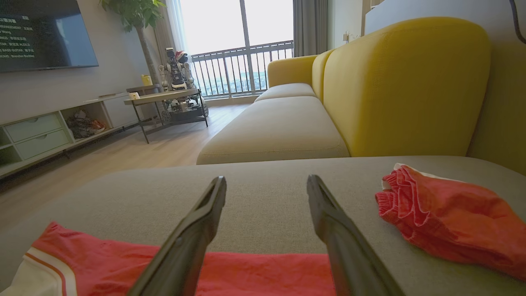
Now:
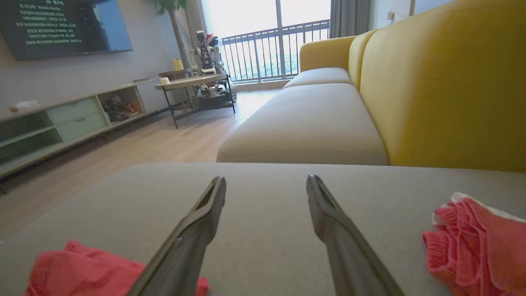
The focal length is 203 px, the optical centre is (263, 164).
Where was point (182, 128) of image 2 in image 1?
[153, 143]
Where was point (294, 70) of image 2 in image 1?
[263, 87]
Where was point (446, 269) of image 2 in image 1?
[391, 211]
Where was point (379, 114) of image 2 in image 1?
[340, 120]
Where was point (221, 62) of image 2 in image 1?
[191, 78]
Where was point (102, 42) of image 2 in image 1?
[65, 57]
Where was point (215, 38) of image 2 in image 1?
[184, 55]
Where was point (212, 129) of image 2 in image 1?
[185, 142]
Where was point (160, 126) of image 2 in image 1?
[129, 142]
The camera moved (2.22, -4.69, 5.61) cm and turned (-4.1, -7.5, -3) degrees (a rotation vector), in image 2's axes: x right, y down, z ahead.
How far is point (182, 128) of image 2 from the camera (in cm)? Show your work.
In image 1: (153, 143)
Lens distortion: small
Without the rotation = (153, 143) rotated by (4.1, 7.5, 3) degrees = (186, 125)
Disparity in x = 186 - 182 = 4 px, too small to triangulate
Estimated depth ≈ 223.7 cm
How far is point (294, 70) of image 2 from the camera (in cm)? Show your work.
In image 1: (263, 87)
Lens distortion: small
Without the rotation = (263, 87) rotated by (4.1, 7.5, 3) degrees = (295, 70)
Disparity in x = 295 - 294 = 1 px, too small to triangulate
Estimated depth ≈ 379.4 cm
